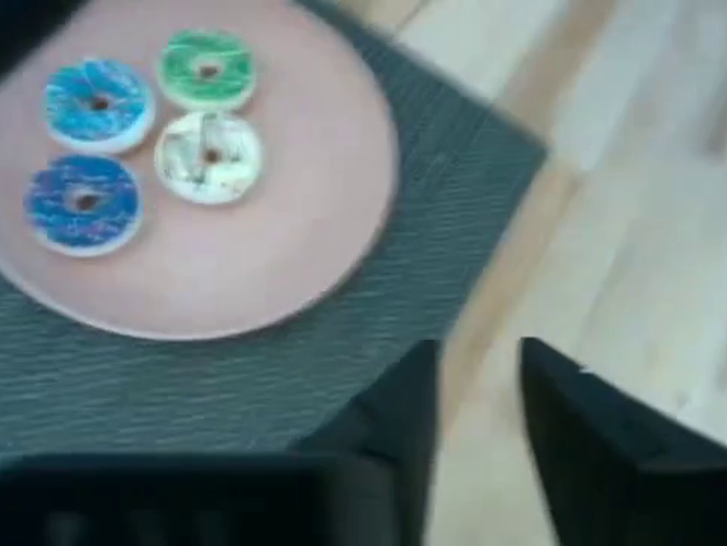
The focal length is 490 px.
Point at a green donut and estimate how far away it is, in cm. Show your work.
Position in the image: (208, 75)
Endpoints: (158, 69), (253, 69)
Span in pixels = 253 - 158 = 95 px
Actual span ≈ 4.7 cm
Distance from the camera = focal length × actual span / span in pixels = 490 × 4.7 / 95 = 24.2 cm
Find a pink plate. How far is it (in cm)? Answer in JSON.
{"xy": [224, 267], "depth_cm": 24.6}
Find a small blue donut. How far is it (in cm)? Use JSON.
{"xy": [82, 202], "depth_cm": 22.4}
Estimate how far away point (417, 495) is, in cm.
7.7
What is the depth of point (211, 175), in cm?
24.2
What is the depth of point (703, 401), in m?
0.312
